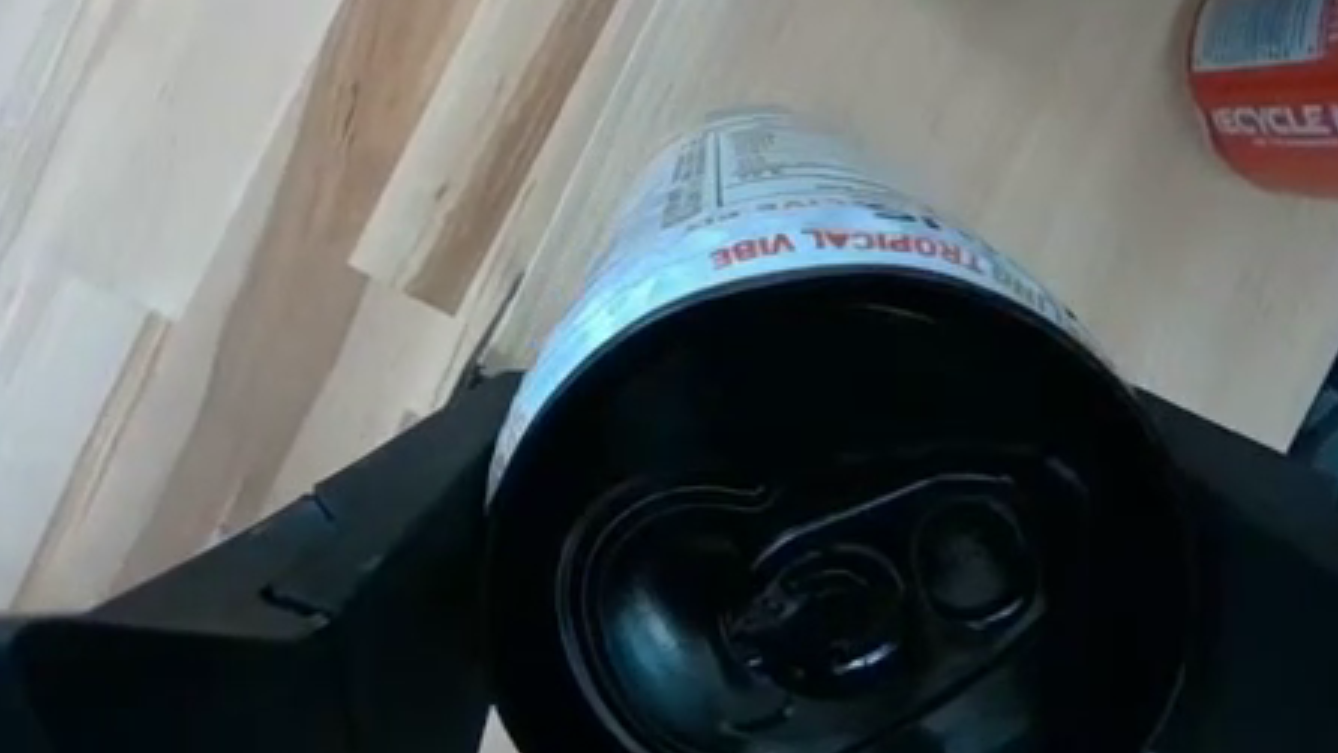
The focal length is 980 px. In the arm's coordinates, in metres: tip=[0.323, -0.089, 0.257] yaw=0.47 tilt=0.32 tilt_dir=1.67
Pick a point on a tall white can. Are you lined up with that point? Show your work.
Tall white can: at (781, 223)
Going straight down, the gripper lands at: (801, 417)
Offset right in the picture ≈ -0.007 m
Offset up in the picture ≈ 0.022 m
Picture right, in the arm's axes = (cos(yaw), sin(yaw)) = (cos(0.47), sin(0.47)) = (0.892, 0.453)
Picture up, in the arm's axes = (-sin(yaw), cos(yaw)) = (-0.453, 0.892)
Move = offset right * picture right + offset up * picture up = -0.007 * (0.892, 0.453) + 0.022 * (-0.453, 0.892) = (-0.016, 0.016) m
Goal = tip + move = (0.323, -0.089) + (-0.016, 0.016) = (0.307, -0.073) m
Distance to move = sqrt((-0.016)^2 + 0.016^2) = 0.023 m
Lined up (within 0.02 m)? 0.023 >= 0.02, so no
